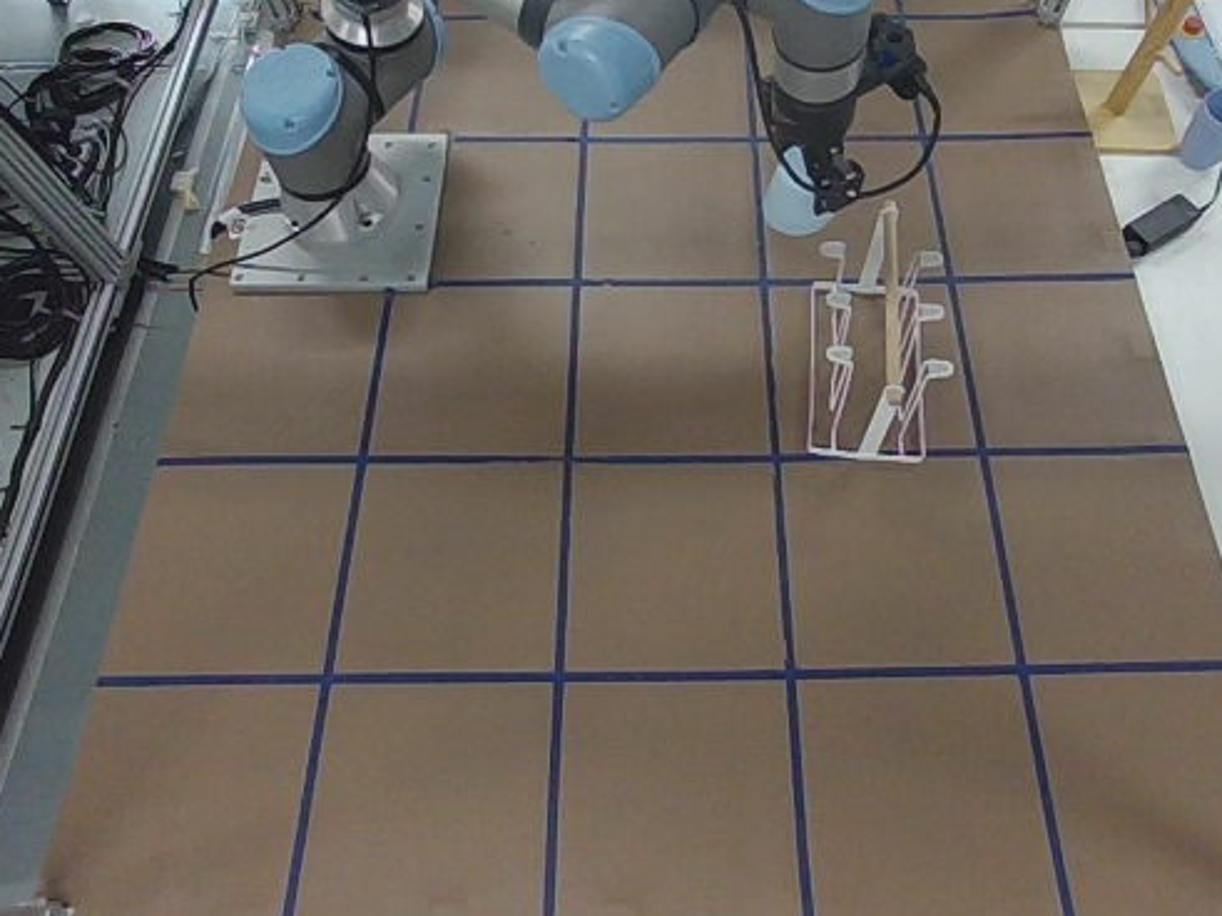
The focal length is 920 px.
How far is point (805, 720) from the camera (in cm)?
92.3
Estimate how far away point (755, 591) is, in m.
0.987
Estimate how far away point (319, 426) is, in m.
1.084
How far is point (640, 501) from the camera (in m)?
1.038
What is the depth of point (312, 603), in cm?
98.3
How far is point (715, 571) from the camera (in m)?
0.997
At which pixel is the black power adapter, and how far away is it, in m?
(1180, 212), 1.301 m
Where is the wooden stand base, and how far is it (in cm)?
(1133, 105), 139.6 cm
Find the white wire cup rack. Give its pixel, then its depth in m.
(867, 369), 1.116 m
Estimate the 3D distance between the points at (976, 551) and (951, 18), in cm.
83.4
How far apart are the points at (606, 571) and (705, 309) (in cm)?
34.9
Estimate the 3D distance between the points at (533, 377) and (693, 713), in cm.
42.4
